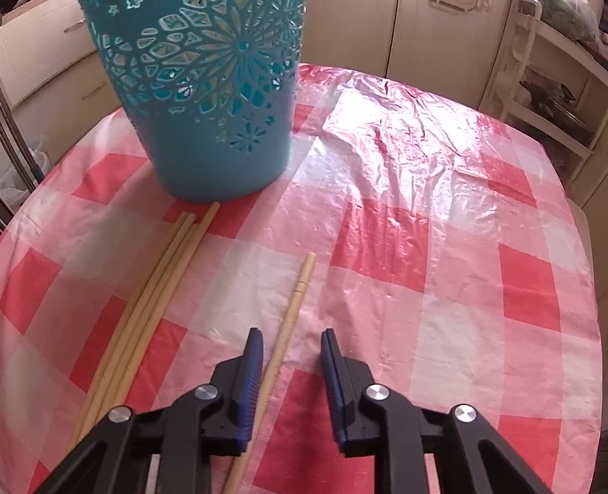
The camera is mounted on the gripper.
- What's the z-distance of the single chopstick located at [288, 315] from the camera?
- I'd estimate 13.4 cm.
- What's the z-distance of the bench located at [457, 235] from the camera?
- I'd estimate 16.7 cm.
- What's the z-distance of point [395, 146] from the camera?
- I'd estimate 21.8 cm.
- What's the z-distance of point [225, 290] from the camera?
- I'd estimate 14.0 cm.
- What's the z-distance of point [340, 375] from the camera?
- I'd estimate 8.5 cm.
